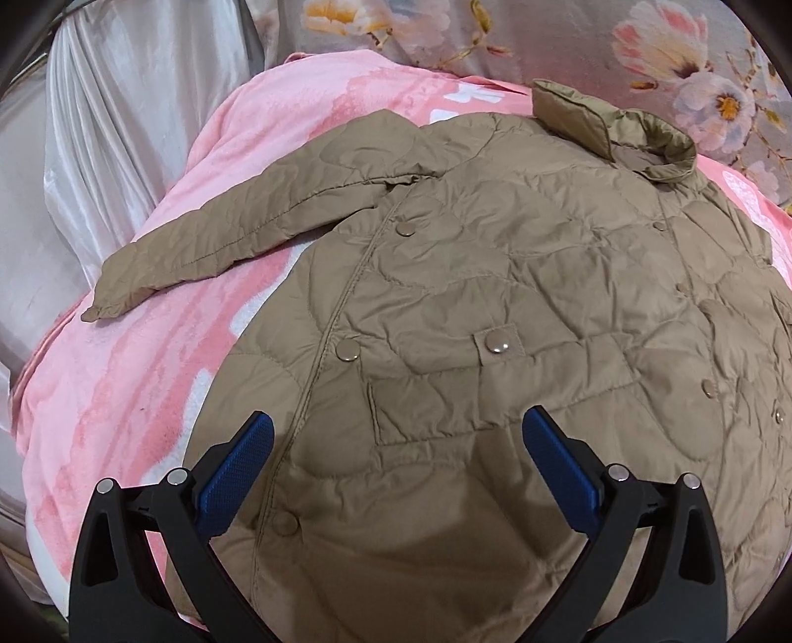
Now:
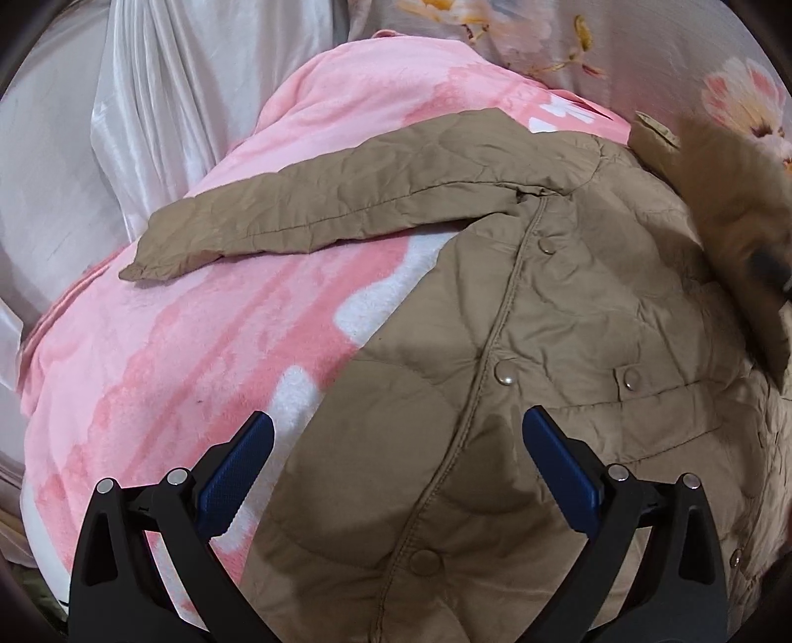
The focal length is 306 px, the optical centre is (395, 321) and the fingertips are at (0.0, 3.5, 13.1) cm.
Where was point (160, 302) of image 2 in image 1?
[115, 336]
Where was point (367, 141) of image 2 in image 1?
[269, 166]
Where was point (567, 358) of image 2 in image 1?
[413, 330]
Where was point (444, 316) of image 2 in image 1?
[295, 309]
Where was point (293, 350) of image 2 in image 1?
[202, 357]
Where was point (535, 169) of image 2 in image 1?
[406, 159]
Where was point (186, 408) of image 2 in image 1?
[134, 415]
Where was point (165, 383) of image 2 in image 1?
[120, 400]
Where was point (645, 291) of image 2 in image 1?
[523, 251]
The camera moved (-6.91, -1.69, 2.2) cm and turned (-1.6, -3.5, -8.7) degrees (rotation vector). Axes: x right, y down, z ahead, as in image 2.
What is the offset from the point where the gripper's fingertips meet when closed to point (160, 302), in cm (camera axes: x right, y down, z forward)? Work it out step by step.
Match in image 1: (115, 336)
Lens distortion: too large to triangulate
Depth ~ 20.9 cm
Right of the camera ~ -20.6 cm
Down from the camera ~ -1.7 cm
From the fingertips = (right, down, depth) - fingertips = (-20.6, -1.7, 20.9) - (0.0, 3.5, 13.1) = (-20.6, -5.2, 7.8) cm
If I closed now, would that point be between the fingertips? no
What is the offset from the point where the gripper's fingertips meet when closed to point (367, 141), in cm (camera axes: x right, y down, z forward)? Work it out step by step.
Match in image 1: (269, 166)
Lens distortion: too large to triangulate
Depth ~ 27.4 cm
Right of the camera ~ -2.9 cm
Down from the camera ~ -18.5 cm
From the fingertips = (right, down, depth) - fingertips = (-2.9, -18.5, 27.4) - (0.0, 3.5, 13.1) = (-2.9, -22.0, 14.3) cm
If I closed now, would that point be between the fingertips? no
